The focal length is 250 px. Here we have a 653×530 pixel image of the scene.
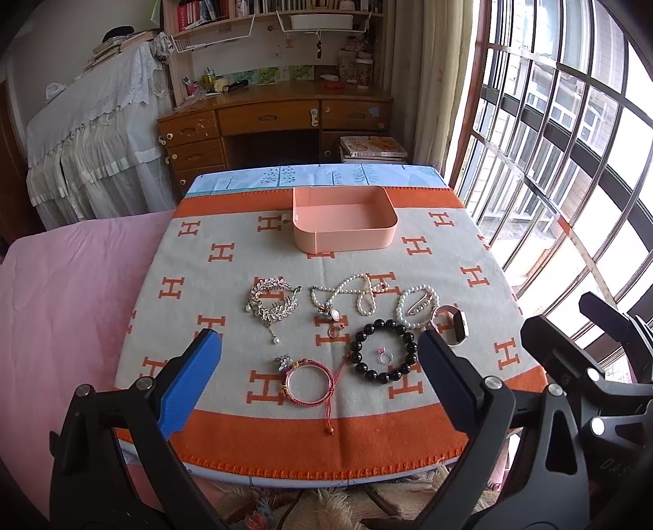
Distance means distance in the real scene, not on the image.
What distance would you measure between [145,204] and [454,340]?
151.1 centimetres

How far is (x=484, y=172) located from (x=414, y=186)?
495 millimetres

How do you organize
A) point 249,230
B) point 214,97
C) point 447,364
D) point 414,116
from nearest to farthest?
point 447,364 → point 249,230 → point 414,116 → point 214,97

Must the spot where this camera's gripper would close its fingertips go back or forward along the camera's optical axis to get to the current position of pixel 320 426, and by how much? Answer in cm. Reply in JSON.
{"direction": "forward", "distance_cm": 9.8}

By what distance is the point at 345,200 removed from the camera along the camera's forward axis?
0.466 metres

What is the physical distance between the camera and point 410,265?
37.5cm

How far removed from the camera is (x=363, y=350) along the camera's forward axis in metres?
0.289

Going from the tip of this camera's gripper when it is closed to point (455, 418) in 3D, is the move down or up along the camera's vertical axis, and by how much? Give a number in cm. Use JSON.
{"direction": "down", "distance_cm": 2.2}

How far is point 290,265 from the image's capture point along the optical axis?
379mm

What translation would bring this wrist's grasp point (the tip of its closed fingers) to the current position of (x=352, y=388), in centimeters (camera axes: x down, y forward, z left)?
(11.4, 12.7, -3.7)

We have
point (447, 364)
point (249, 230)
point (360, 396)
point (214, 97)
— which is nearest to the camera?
point (447, 364)

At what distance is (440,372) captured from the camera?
82mm

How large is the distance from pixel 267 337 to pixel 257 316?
0.112 ft

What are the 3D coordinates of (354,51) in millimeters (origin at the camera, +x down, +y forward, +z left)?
(-1142, 1041, -188)

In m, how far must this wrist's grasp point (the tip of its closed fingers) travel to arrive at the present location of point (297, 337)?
0.185

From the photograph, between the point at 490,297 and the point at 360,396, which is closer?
the point at 360,396

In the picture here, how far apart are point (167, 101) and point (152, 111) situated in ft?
0.426

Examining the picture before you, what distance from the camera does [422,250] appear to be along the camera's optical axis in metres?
0.396

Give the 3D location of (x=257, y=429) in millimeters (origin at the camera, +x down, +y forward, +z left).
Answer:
(190, 224, 69)

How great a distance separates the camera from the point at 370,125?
40.09 inches

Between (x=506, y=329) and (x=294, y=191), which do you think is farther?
(x=294, y=191)

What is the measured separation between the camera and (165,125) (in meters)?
0.925

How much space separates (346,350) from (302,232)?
17.6cm

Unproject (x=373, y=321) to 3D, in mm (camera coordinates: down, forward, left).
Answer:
(83, 314, -69)

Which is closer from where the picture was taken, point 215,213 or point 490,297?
point 490,297

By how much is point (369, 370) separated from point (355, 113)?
1.049 metres

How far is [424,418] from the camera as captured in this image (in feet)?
0.740
